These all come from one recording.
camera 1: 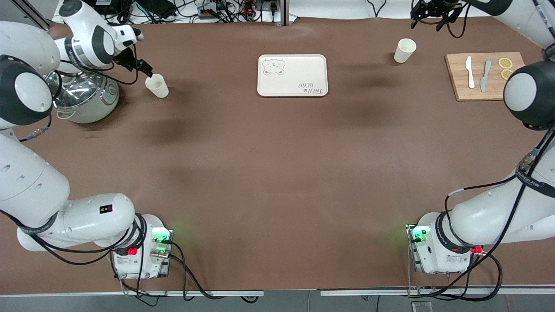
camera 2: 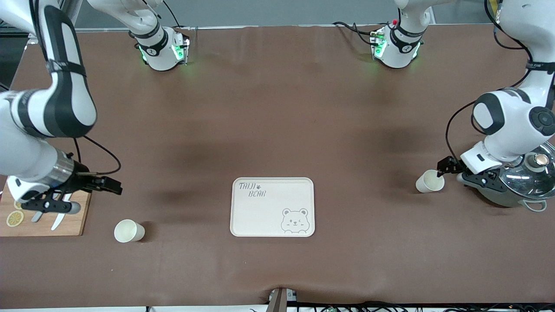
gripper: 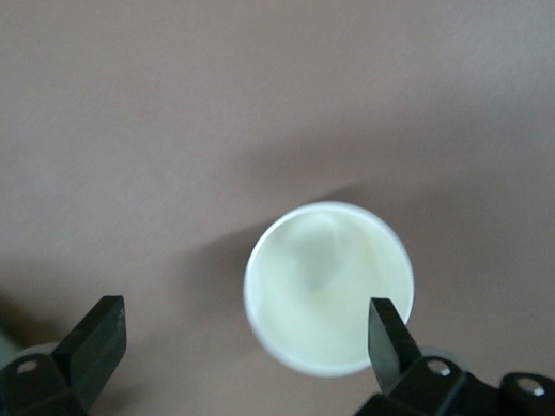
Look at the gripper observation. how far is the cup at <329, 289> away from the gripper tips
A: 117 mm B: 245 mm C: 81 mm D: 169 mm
A: 117 mm
